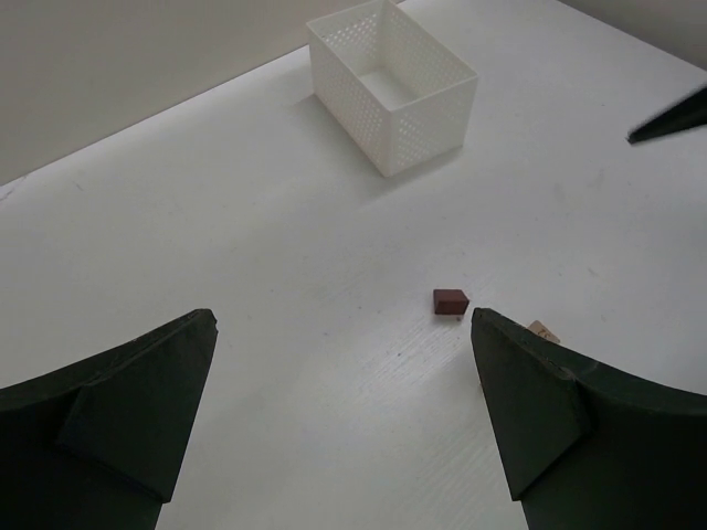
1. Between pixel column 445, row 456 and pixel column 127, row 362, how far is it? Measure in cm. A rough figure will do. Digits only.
33
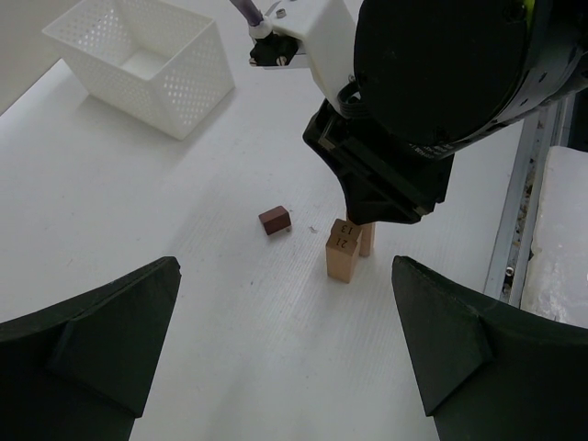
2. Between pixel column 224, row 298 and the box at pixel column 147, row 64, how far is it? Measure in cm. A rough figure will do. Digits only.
40
